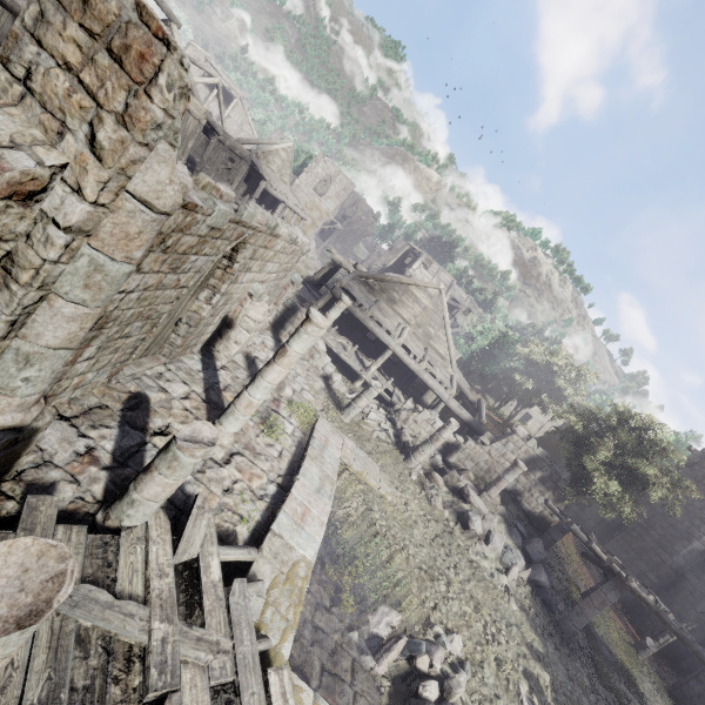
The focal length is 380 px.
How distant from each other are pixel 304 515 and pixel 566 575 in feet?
53.8

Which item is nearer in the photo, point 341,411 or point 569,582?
point 341,411

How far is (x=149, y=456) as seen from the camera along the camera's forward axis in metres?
7.49

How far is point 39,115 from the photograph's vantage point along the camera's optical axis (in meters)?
3.17

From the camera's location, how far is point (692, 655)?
2009 cm

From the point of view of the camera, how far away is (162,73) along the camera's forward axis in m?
3.02

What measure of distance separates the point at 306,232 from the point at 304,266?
7024 millimetres

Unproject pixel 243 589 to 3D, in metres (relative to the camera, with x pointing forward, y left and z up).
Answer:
(6.14, 1.75, -3.80)

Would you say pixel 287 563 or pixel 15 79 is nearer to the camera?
pixel 15 79

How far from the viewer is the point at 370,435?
54.5ft

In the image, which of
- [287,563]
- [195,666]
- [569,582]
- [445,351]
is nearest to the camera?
[195,666]

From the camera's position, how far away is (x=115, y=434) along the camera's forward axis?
7303 millimetres

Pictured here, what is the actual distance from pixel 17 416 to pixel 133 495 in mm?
1874

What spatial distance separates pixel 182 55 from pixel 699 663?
31691mm

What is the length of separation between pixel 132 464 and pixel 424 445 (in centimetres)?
1178

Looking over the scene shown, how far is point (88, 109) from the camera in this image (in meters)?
3.13

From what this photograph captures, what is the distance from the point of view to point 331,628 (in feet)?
26.2

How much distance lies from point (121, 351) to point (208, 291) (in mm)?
2700

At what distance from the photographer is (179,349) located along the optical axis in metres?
10.1

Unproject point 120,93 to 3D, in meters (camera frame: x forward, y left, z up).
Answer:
(3.08, 1.93, 2.16)

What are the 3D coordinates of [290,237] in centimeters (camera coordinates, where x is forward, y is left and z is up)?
(1176, 194, 363)

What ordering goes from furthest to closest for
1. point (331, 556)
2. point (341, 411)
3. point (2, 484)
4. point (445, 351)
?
point (445, 351) → point (341, 411) → point (331, 556) → point (2, 484)

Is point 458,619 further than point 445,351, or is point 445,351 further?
point 445,351
